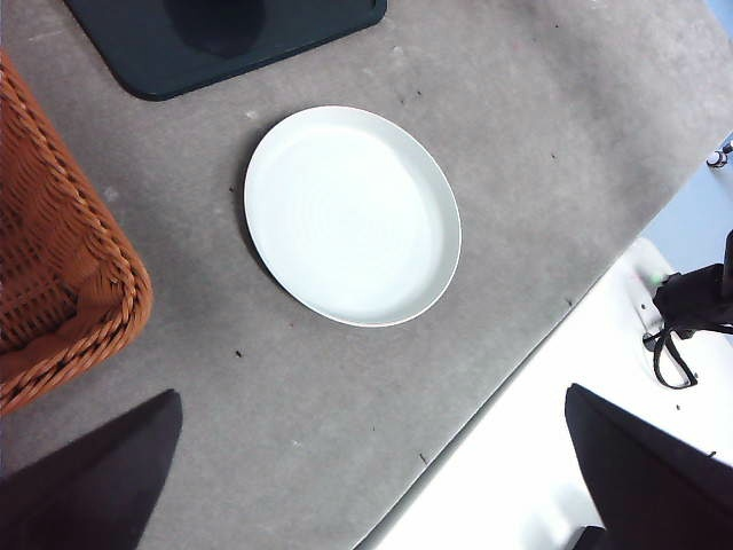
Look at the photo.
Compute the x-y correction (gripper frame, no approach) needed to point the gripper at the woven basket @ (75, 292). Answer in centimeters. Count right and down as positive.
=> (-17.9, 4.7)
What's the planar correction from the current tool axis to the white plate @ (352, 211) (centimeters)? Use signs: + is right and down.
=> (-2.0, 2.8)
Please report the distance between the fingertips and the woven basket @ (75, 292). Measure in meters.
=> 0.260
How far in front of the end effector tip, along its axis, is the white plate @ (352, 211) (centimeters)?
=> 31.1
